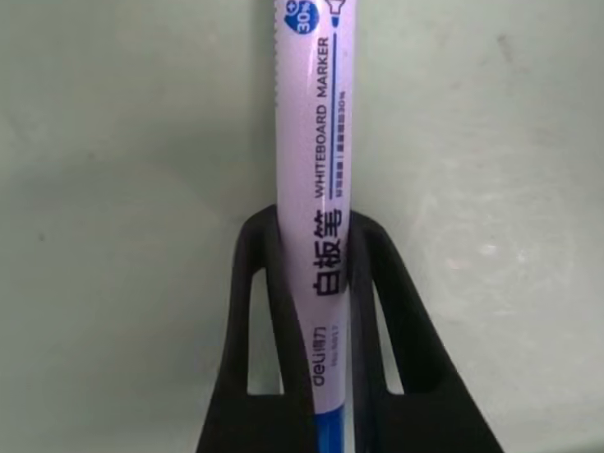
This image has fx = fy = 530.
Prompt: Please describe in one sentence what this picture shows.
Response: A black two-fingered gripper is positioned around a white and blue whiteboard marker with printed lettering, against a pale grey-green surface.

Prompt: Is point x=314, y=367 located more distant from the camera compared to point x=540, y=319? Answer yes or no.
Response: no

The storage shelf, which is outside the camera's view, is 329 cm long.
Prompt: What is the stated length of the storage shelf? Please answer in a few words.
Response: 329 cm

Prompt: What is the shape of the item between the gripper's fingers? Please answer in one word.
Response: Cylindrical

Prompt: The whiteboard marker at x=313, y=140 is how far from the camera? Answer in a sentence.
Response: The camera is 97 mm from the whiteboard marker at x=313, y=140.

